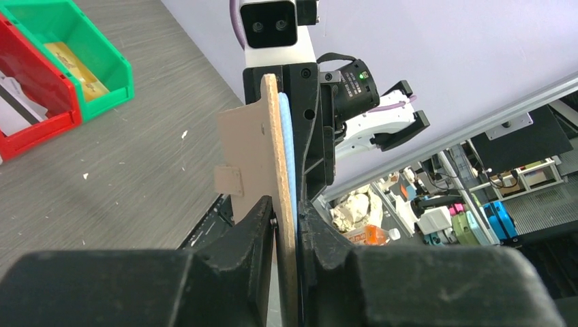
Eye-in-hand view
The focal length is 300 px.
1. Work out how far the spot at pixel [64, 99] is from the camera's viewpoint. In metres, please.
0.433
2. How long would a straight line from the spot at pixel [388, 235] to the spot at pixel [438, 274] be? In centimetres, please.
87.4
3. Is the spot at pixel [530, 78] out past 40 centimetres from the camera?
Yes.
